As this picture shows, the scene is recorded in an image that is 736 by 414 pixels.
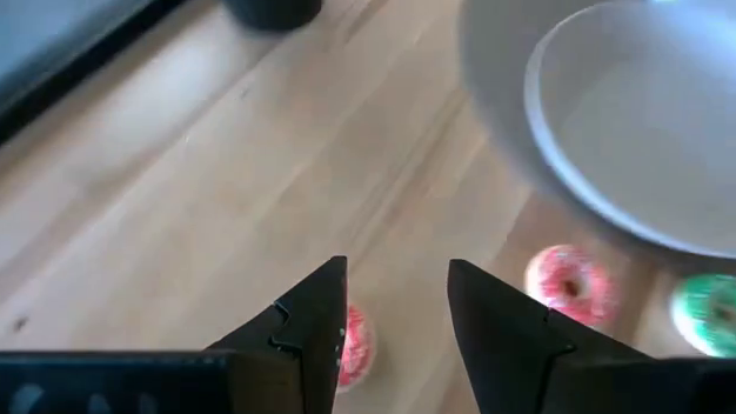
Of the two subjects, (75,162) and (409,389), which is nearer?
(409,389)

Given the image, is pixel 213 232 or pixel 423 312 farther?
pixel 213 232

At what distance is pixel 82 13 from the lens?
0.302m

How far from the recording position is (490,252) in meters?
0.230

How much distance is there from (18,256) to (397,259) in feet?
0.751

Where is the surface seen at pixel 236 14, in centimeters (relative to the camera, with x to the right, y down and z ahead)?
(-10.1, -14.9, 29.5)

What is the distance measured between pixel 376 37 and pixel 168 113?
168 millimetres

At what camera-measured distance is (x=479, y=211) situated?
24.2 cm

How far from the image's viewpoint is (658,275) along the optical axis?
0.223m

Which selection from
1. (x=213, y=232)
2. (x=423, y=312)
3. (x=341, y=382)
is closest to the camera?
(x=341, y=382)

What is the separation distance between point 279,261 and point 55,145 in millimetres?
182

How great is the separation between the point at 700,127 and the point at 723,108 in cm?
2.4

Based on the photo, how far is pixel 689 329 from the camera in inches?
8.14

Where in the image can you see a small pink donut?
[352,346]

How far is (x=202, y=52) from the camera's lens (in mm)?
297

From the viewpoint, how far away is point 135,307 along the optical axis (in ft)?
0.710

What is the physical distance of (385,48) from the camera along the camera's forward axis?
300mm

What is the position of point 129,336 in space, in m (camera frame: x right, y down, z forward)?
(-0.132, 0.072, 0.210)
